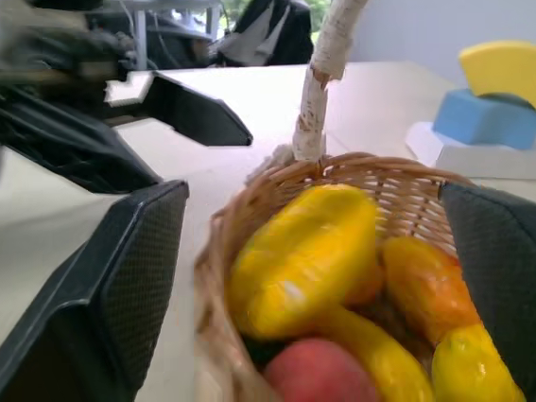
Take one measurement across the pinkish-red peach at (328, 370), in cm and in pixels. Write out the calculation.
Real size ~ 4.3 cm
Edge pixels: (266, 370), (363, 370)
Size in pixels = 363 - 266 = 97 px
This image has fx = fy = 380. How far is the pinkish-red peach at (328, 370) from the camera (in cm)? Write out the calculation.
Depth = focal length * real size / size in pixels = 380 * 4.3 / 97 = 16.8 cm
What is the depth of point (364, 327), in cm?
19.9
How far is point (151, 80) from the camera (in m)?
0.210
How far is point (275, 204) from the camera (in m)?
0.226
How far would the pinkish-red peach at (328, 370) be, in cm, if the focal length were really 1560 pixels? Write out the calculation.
Depth = focal length * real size / size in pixels = 1560 * 4.3 / 97 = 69.2 cm
